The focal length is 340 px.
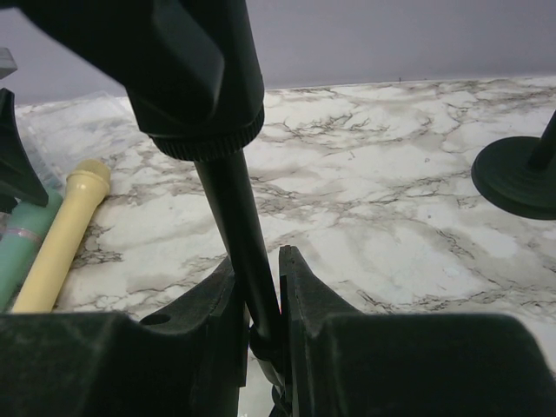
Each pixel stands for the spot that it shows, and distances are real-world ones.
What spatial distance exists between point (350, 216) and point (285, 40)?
0.299 m

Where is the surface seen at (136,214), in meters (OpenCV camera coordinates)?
(-0.177, 0.005, 0.420)

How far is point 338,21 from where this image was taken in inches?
18.44

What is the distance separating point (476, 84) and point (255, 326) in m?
0.510

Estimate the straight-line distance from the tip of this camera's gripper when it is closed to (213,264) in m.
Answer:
0.218

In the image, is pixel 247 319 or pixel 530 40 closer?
pixel 247 319

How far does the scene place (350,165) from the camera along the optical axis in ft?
1.359

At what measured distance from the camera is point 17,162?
35.7cm

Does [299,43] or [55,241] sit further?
[299,43]

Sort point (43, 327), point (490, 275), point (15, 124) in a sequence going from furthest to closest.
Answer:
point (15, 124), point (490, 275), point (43, 327)

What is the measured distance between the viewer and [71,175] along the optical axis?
1.363 ft

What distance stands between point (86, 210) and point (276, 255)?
238mm

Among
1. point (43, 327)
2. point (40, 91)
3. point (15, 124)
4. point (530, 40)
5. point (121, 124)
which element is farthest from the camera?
point (40, 91)

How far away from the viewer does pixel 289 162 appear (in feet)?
1.428

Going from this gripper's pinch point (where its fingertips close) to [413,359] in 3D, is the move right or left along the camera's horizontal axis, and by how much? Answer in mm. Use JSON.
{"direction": "right", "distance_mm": 18}

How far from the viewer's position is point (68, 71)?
0.603 m

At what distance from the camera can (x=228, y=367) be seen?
0.250 feet

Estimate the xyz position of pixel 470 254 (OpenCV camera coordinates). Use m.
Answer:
(0.177, 0.041, 0.316)

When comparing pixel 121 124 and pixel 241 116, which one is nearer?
pixel 241 116

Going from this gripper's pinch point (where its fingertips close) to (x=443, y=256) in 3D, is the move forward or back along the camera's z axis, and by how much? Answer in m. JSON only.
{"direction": "forward", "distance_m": 0.170}

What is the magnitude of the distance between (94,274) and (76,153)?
0.250m

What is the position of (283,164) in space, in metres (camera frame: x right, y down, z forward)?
(0.004, -0.058, 0.435)

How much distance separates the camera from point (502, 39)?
45.5cm

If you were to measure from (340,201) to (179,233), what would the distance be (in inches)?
7.29

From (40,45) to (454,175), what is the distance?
67.6 centimetres

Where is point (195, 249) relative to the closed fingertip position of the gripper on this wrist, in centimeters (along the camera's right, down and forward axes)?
(-8.7, 2.3, 22.2)

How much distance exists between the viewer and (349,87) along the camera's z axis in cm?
52.1
